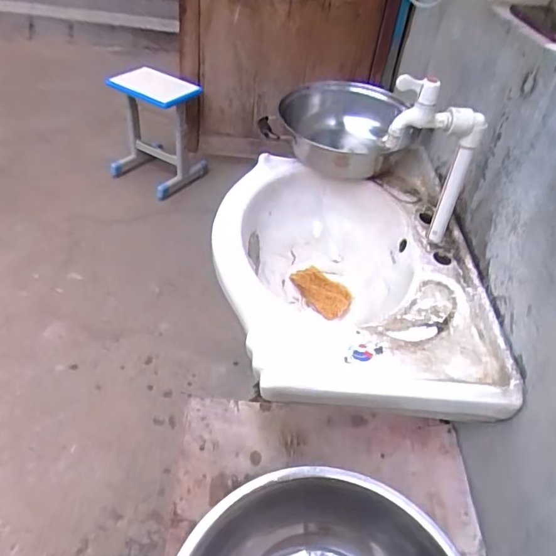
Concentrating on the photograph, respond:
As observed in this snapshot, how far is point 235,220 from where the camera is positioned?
0.80 m

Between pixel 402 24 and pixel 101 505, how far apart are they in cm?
160.7

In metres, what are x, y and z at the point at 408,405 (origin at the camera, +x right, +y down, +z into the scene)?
(0.165, 0.162, 0.622)

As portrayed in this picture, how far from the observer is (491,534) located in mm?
654

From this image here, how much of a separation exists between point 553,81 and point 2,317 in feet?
5.36

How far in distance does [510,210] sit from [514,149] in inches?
3.30

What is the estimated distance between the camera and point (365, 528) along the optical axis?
634 mm

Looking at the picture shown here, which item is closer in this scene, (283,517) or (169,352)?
(283,517)

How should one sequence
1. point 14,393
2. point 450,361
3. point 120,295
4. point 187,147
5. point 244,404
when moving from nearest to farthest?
point 450,361
point 244,404
point 14,393
point 120,295
point 187,147

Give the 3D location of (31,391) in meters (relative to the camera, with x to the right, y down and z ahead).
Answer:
(-0.714, 0.329, 1.420)

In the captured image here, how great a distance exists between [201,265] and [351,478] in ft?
4.29

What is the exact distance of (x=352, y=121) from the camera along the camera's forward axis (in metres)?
1.05

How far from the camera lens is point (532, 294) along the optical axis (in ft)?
2.02

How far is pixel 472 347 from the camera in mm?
666

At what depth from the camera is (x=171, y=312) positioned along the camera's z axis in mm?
1693

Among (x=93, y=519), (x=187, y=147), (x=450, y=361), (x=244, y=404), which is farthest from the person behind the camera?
(x=187, y=147)

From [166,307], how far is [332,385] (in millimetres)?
1198

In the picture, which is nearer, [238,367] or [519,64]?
[519,64]

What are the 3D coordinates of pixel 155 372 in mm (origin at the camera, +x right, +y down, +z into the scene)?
(-378, 291, 1513)

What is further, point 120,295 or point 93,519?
point 120,295

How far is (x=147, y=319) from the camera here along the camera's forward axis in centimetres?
165.3

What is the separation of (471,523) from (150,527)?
81.7 centimetres

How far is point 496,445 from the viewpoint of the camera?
66.9cm
